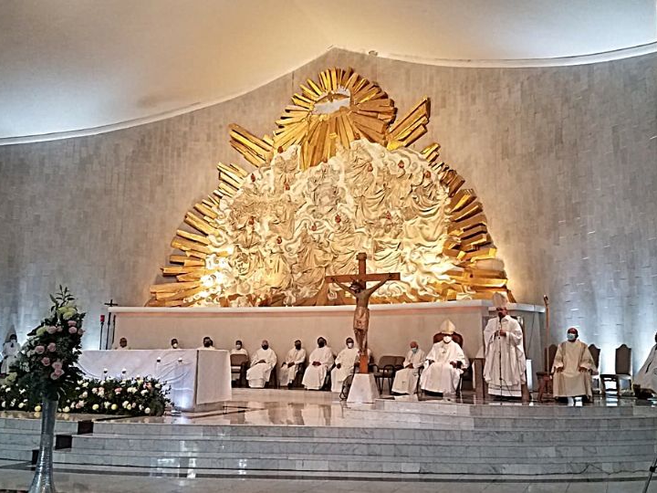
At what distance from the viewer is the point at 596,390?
34.4 ft

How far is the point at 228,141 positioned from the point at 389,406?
8345mm

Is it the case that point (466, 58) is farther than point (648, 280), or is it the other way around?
point (466, 58)

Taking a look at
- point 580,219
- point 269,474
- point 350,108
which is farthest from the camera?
point 350,108

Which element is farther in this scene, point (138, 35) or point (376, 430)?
point (138, 35)

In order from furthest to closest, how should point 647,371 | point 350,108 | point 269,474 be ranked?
point 350,108
point 647,371
point 269,474

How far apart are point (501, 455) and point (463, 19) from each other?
290 inches

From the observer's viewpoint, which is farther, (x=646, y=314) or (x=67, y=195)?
(x=67, y=195)

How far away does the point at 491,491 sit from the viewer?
489cm

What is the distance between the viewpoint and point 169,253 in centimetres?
1468

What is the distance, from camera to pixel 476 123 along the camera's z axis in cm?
1248

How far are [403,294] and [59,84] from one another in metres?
7.60

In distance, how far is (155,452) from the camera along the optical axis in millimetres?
6073

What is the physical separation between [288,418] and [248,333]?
6012 mm

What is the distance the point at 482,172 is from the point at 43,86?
27.5 ft

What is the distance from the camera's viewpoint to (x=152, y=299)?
14.4m

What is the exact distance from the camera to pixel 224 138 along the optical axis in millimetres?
14935

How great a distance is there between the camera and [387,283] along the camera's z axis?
1248 centimetres

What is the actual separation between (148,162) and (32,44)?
4.04m

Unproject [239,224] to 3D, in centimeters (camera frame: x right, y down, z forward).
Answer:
(-187, -47, 1413)

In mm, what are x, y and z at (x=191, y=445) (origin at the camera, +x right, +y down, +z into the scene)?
(-1259, 1827, 6136)

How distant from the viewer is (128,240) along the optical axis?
14550 mm

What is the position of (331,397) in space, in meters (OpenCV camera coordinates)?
(0.05, 2.50, 11.14)
